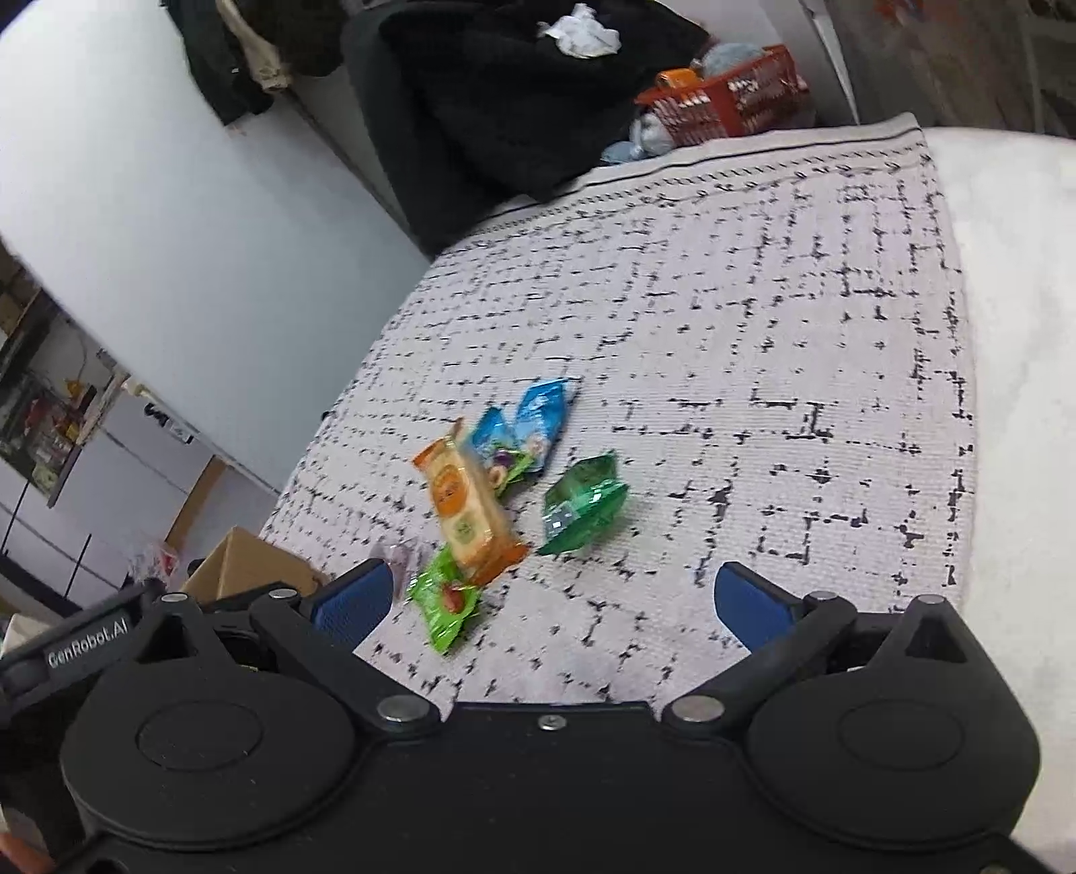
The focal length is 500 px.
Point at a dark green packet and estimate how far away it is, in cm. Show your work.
Location: (582, 505)
Endpoints: (555, 484), (605, 530)
Size in the image = sqrt((605 - 555)^2 + (530 - 484)^2) = 68 px
Real size ≈ 3.5 cm
Distance from the camera = focal length * real size / size in the image = 500 * 3.5 / 68 = 25.7 cm
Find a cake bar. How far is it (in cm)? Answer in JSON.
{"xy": [465, 505], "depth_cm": 28.7}
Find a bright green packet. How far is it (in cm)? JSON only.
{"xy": [444, 602], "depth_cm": 27.4}
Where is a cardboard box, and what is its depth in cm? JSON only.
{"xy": [249, 565], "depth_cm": 30.6}
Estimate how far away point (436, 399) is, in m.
0.439
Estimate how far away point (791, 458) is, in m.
0.214
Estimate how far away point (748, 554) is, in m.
0.201
